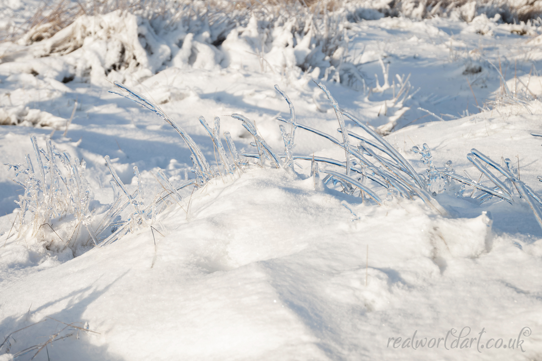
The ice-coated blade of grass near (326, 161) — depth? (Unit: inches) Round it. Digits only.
20
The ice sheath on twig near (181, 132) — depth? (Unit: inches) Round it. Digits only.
22
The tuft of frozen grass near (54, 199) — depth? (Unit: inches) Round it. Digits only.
25
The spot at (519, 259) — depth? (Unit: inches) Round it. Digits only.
15
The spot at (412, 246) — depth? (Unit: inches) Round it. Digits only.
16
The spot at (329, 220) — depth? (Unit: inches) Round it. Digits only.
18
